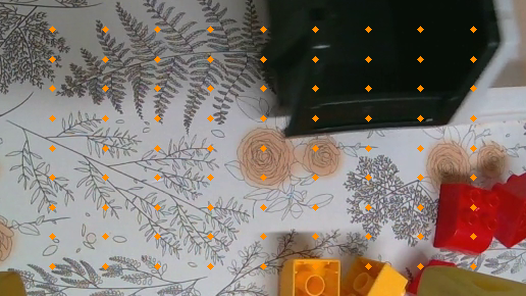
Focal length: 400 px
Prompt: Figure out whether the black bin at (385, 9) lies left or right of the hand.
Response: right

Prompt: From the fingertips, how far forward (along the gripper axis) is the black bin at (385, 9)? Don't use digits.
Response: ten inches

